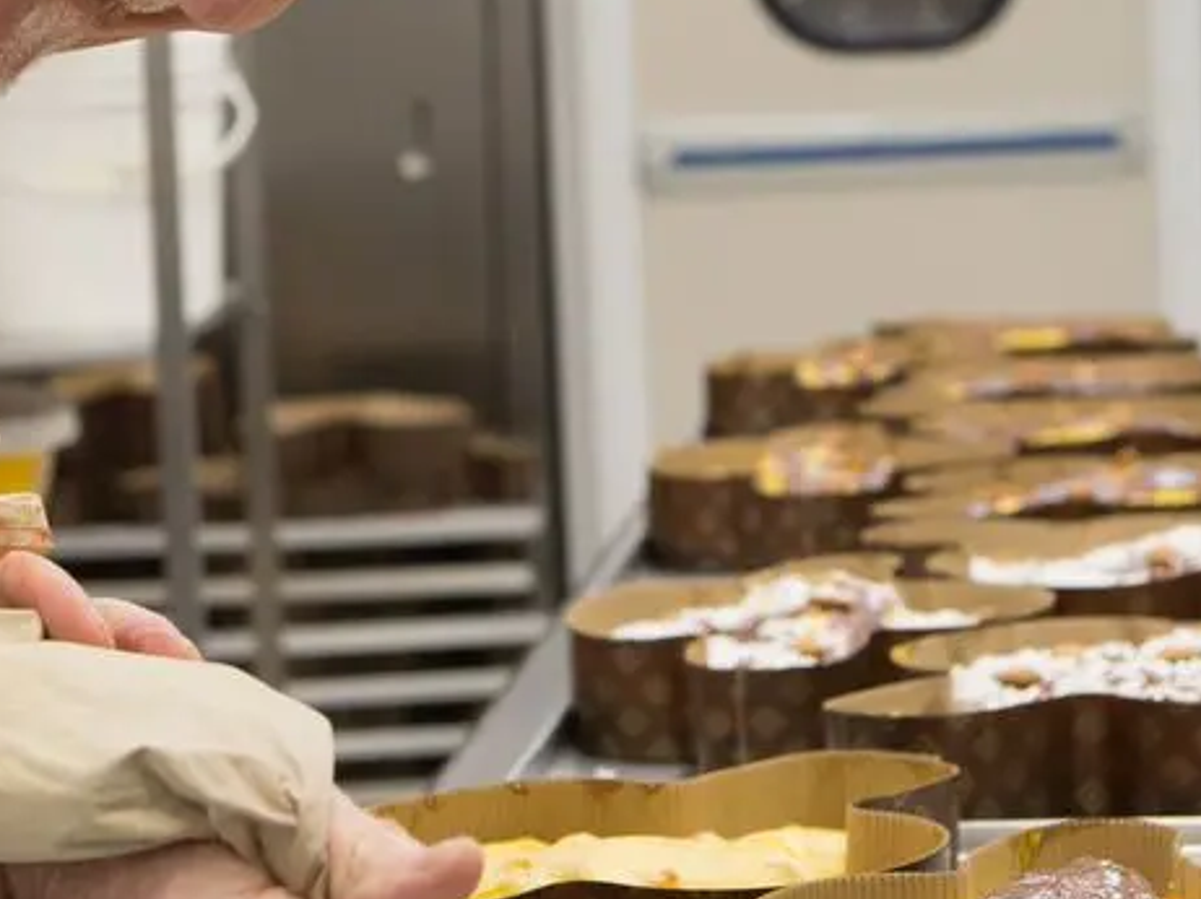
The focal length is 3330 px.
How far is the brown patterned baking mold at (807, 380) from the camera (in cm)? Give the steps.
Opposite edges: (704, 399), (909, 371)
Physical span ≈ 21.2 cm
Apparent span = sqrt((909 - 704)^2 + (399 - 371)^2) = 207 px
Distance = focal length * physical span / apparent span = 3330 * 21.2 / 207 = 341.0 cm
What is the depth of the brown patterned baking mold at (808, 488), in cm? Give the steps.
Opposite edges: (645, 506), (972, 459)
Physical span ≈ 26.4 cm
Apparent span = sqrt((972 - 645)^2 + (506 - 459)^2) = 330 px
Distance = focal length * physical span / apparent span = 3330 * 26.4 / 330 = 266.4 cm
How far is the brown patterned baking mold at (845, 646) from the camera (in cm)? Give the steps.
Opposite edges: (677, 683), (1047, 603)
Physical span ≈ 21.4 cm
Apparent span = sqrt((1047 - 677)^2 + (683 - 603)^2) = 379 px
Distance = focal length * physical span / apparent span = 3330 * 21.4 / 379 = 188.0 cm
